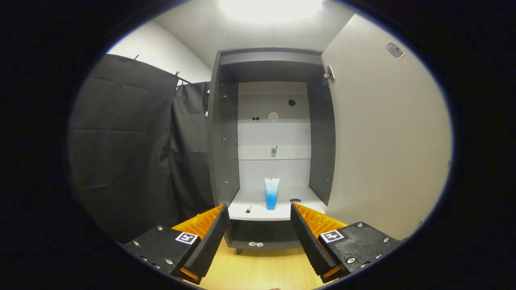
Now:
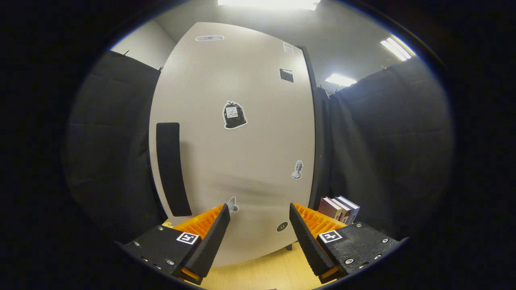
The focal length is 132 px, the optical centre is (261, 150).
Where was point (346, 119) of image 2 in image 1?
hidden
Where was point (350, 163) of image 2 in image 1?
hidden
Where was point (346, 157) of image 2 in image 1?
hidden
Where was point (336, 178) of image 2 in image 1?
hidden
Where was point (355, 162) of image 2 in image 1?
hidden
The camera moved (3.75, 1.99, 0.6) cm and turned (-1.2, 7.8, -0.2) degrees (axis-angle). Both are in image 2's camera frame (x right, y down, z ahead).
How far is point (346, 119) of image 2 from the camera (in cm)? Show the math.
In image 1: hidden, so can't triangulate
Estimated depth ≈ 114.8 cm
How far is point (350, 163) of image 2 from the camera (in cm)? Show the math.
In image 1: hidden, so can't triangulate
Estimated depth ≈ 104.1 cm
